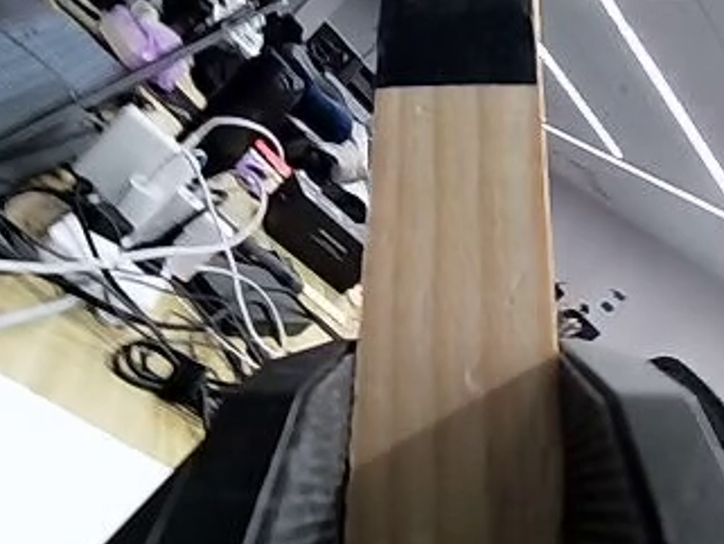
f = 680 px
**Which has the larger depth value, the surface at (420,470) or the surface at (152,220)?**
surface at (152,220)

**Find the plain wooden bar. Give the pixel, then the depth in cm. If it isn't there, say "None".**
(452,461), 8.3 centimeters

